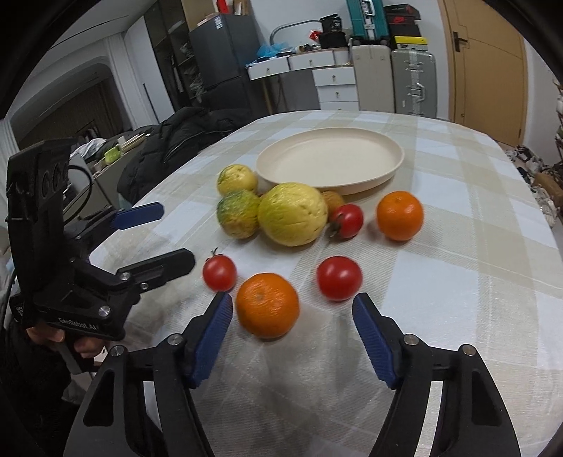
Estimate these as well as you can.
> Could you work out the distance between the surface at column 250, row 190 and the surface at column 227, row 261? I need it in cm. A rough figure will do. Number only.
11
> Which is closer to where the photo was taken from, the surface at column 250, row 190 or the surface at column 375, row 299?
surface at column 375, row 299
> How far apart, point to point, are the surface at column 392, row 288 and the surface at column 314, row 77? I need it in cm. A rough figure will do. Number only.
270
